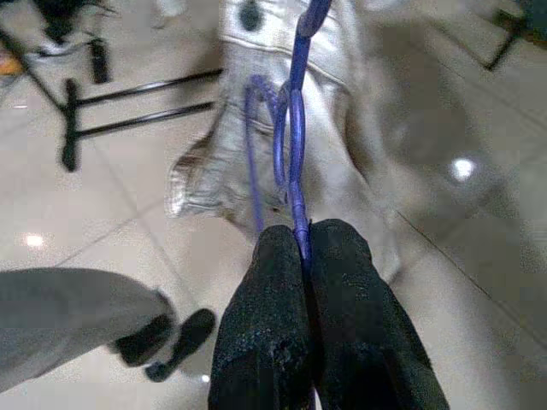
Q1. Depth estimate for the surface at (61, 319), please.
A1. About 31.0 cm.

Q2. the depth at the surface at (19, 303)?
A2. About 28.3 cm.

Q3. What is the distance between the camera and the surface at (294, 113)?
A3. About 9.7 cm.

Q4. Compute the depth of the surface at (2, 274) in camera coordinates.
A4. About 30.0 cm.

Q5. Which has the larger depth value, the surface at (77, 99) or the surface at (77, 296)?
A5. The surface at (77, 99).

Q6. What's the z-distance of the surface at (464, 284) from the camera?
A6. About 85.8 cm.

